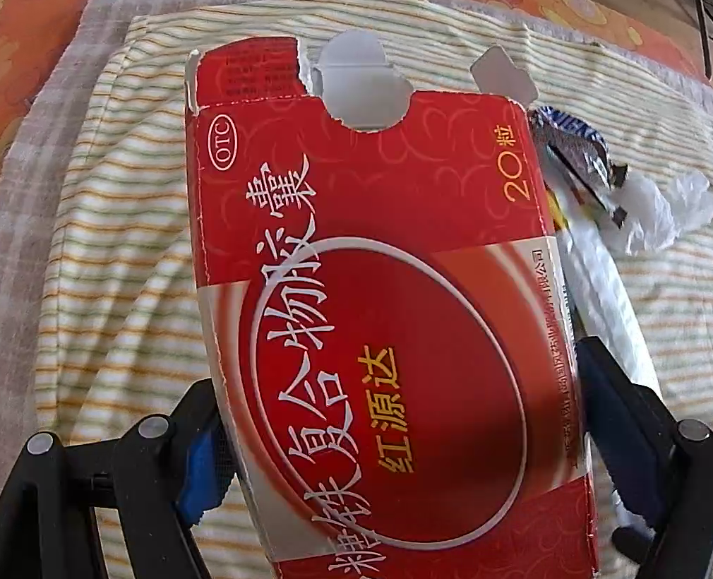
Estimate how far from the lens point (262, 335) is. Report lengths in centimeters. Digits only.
8.4
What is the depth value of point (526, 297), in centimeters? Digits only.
8.8
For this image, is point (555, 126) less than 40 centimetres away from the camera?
Yes.
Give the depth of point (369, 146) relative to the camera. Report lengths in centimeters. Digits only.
8.7
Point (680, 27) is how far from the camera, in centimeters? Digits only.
100.2
